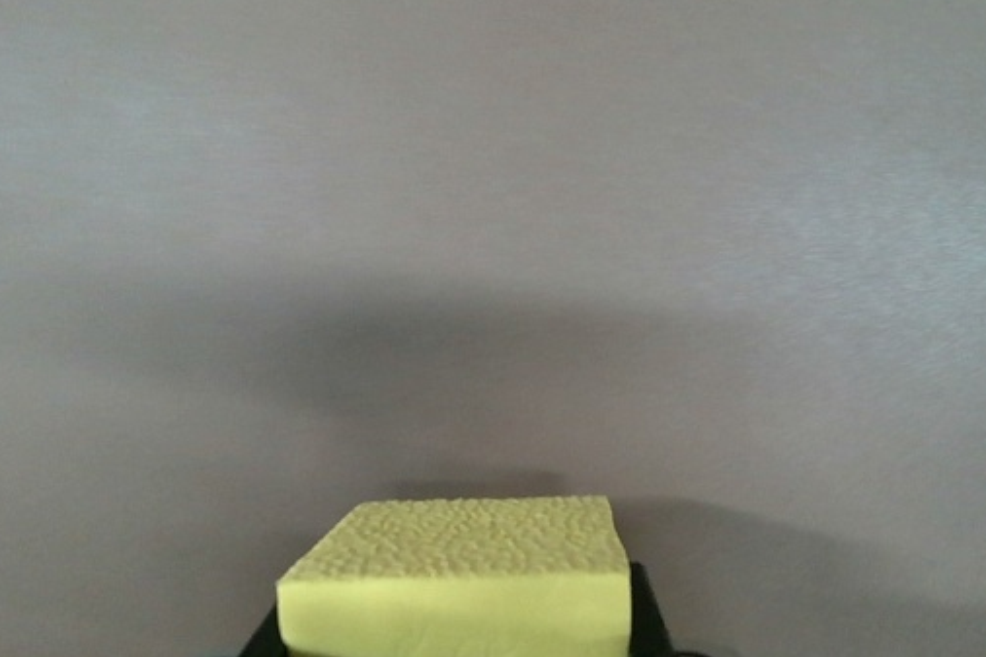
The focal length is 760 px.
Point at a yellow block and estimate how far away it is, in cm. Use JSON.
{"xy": [453, 628], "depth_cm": 12.1}
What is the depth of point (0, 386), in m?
0.237
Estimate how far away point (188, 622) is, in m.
0.226
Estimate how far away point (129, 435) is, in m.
0.229
